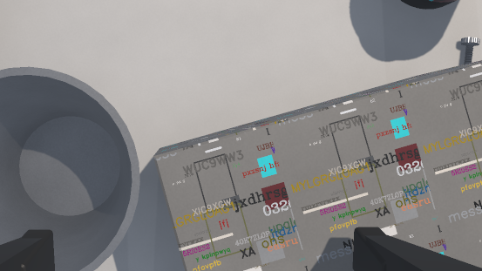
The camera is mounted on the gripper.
The three-part move needed to put the fingertips on the box seen at column 334, row 179 is five centimetres to the right, two centimetres up and two centimetres forward.
Counting only the direction the gripper points, the cup seen at column 28, row 168 is ahead of the jaw tips by ten centimetres.
Relative to my fingers, the cup seen at column 28, row 168 is on my left.
The bolt seen at column 469, row 47 lies ahead of the gripper tips, along the gripper axis, by twelve centimetres.
The spot at column 327, row 71 lies ahead of the gripper tips, along the gripper axis, by twelve centimetres.
